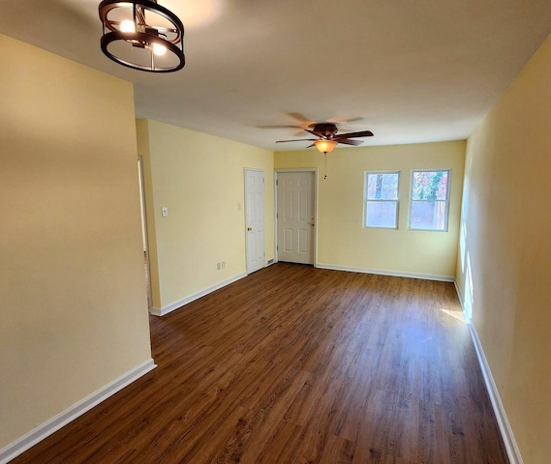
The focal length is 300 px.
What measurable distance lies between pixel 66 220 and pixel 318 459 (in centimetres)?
226

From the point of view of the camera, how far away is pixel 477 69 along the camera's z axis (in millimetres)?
2077

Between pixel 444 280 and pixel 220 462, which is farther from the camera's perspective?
pixel 444 280

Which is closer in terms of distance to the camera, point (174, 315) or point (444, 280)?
point (174, 315)

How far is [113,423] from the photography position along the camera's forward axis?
2132 millimetres

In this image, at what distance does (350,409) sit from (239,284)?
10.6 ft

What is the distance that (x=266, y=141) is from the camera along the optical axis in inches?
201

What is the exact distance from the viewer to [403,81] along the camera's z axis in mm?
2322

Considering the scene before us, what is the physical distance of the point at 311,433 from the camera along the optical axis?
77.9 inches

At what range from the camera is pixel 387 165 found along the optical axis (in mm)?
5436

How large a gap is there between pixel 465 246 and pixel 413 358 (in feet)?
7.21

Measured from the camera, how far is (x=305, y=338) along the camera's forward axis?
3.27 meters

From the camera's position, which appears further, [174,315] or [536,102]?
[174,315]

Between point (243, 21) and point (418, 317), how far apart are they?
3.67m

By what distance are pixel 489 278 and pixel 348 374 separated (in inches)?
60.0

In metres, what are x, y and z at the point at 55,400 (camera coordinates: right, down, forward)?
(-1.50, 1.16, 2.10)

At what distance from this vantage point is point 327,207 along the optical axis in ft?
19.9

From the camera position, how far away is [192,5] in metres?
1.45

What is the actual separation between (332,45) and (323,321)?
9.66ft

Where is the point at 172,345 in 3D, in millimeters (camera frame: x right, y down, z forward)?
(-1073, 1202, 3183)

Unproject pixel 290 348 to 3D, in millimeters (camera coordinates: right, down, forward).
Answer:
(155, 1212, 3076)

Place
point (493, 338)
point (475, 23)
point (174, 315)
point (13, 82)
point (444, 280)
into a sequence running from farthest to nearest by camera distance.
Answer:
1. point (444, 280)
2. point (174, 315)
3. point (493, 338)
4. point (13, 82)
5. point (475, 23)

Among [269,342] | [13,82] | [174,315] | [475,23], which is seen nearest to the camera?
[475,23]
